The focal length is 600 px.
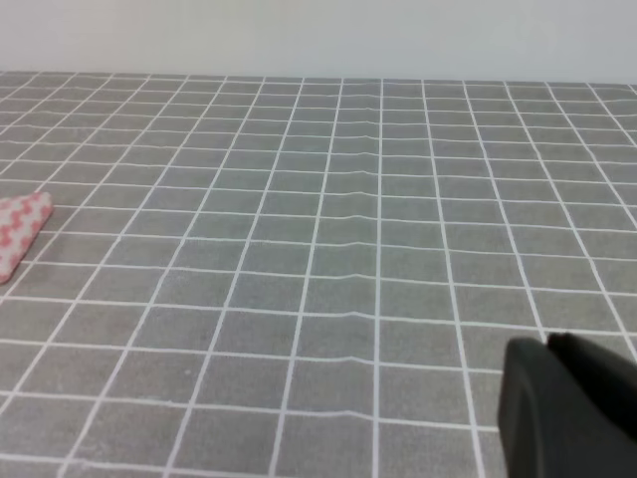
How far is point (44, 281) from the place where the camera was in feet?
1.396

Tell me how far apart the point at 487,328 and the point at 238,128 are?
38.0cm

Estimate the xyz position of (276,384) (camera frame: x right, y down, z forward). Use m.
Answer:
(-0.018, 0.072, 0.340)

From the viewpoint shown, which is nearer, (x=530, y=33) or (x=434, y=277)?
(x=434, y=277)

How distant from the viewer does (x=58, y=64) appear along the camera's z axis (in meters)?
0.830

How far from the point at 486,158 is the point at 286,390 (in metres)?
0.347

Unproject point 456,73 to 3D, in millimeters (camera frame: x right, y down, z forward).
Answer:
(185, -228, 758)

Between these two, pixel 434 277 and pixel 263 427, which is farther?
pixel 434 277

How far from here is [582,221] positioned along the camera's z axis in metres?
0.481

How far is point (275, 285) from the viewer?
0.417 metres

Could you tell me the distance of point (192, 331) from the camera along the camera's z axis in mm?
378

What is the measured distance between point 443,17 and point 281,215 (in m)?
0.385

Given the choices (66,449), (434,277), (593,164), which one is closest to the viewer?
(66,449)

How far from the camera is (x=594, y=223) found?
478mm

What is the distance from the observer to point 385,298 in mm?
403

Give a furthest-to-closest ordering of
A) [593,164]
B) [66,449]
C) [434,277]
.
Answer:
[593,164]
[434,277]
[66,449]

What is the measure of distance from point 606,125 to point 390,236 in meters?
0.324

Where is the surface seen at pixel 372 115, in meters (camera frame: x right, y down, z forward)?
(0.073, -0.159, 0.681)

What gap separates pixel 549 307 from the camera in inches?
15.52

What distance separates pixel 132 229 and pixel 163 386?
179 mm

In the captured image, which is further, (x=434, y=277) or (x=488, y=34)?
(x=488, y=34)

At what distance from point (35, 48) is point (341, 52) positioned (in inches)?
16.28

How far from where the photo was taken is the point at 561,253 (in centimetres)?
44.5
